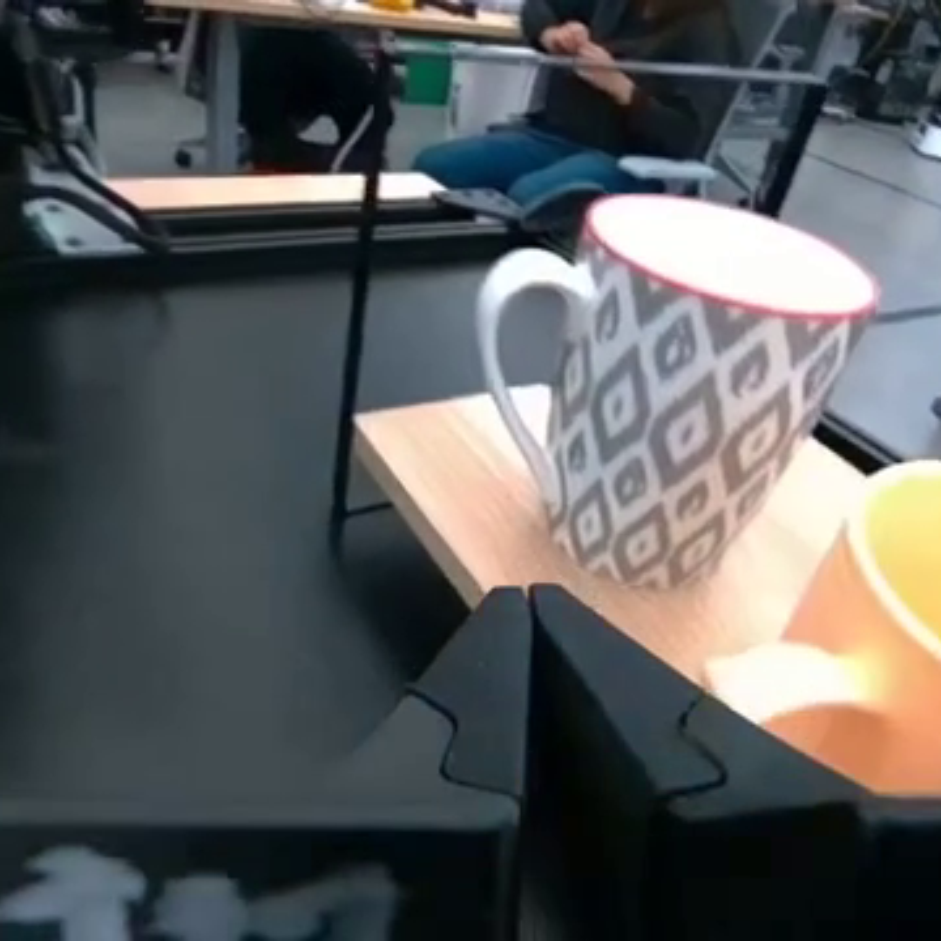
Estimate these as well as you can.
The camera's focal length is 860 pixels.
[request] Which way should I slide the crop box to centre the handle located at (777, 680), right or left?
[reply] Right
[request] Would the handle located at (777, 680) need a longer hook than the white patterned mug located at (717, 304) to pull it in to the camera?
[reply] No
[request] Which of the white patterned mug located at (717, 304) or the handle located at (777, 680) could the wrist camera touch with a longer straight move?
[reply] The white patterned mug
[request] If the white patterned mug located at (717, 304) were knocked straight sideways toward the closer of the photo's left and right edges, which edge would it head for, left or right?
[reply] Right
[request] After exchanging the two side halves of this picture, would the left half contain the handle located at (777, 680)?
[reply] Yes
